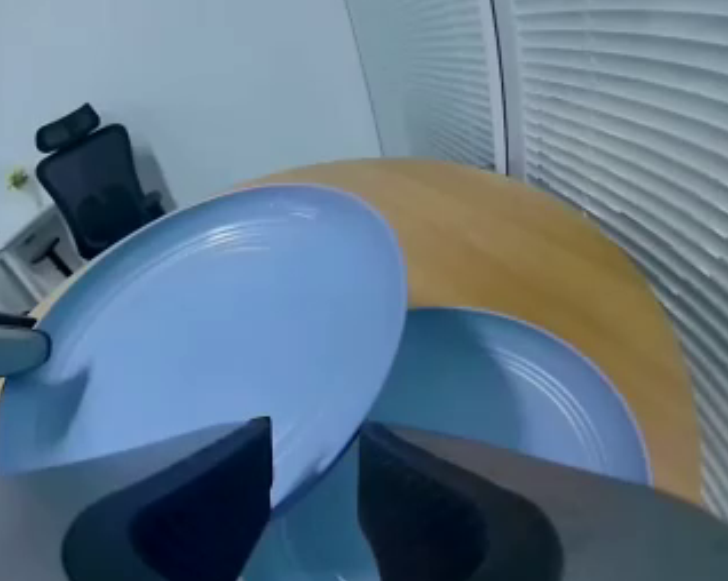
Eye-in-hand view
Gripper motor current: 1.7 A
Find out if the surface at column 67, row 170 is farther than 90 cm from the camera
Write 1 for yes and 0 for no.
1
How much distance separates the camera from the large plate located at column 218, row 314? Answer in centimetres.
approx. 17.2 cm
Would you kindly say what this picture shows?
A gripper's dark fingers are at a tilted blue plate, with another blue plate beneath it on a rounded wooden table.
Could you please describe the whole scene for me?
Two blue plates are at a wooden table with a rounded edge, one of them tilted up above the other, with a gripper's dark fingers in the foreground. Behind the table there is a black office chair by a white desk with a small plant. White blinds cover the right side of the view, and the wall is pale.
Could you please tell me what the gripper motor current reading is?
1.7 A
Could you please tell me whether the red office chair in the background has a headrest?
Yes, but the chair is black.
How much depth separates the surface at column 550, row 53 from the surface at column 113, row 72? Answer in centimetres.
approx. 93.8 cm
